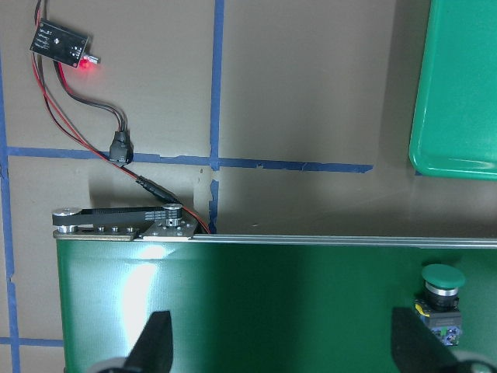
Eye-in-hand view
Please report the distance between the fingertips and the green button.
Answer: 10.6in
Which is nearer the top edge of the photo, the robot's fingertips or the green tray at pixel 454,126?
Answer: the green tray at pixel 454,126
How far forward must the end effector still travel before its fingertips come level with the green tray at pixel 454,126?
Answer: 10.7in
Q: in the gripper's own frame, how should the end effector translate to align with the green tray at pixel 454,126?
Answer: 8.7in to the right / 3.9in up
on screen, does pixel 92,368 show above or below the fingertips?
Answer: below
